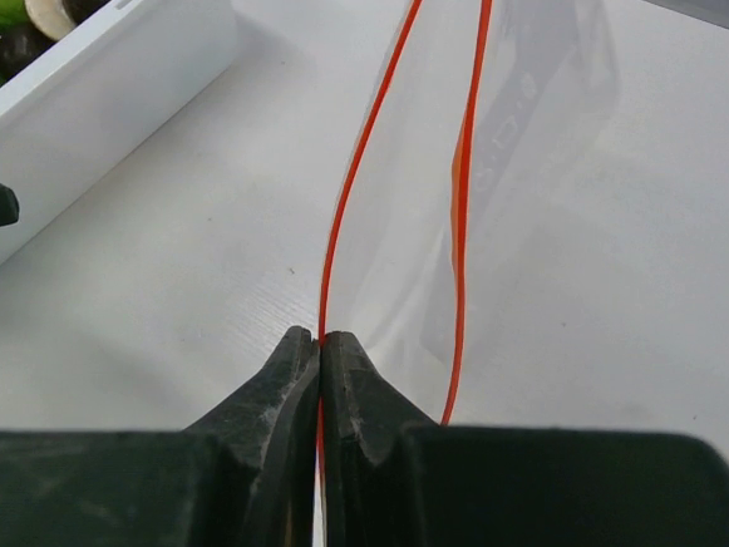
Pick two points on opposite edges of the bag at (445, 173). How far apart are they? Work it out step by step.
True span ≈ 16.1 cm
Edges: (359, 138), (536, 210)
Span in the image = √((536 − 359)² + (210 − 138)²) = 191 px
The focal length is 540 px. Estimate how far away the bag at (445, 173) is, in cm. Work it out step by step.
Distance from the camera = focal length × true span ÷ span in the image = 540 × 16.1 ÷ 191 = 45.5 cm
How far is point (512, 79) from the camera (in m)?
0.485
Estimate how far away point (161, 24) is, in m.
0.421
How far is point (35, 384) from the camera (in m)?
0.437
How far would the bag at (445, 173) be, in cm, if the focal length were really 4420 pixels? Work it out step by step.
Distance from the camera = focal length × true span ÷ span in the image = 4420 × 16.1 ÷ 191 = 372.6 cm
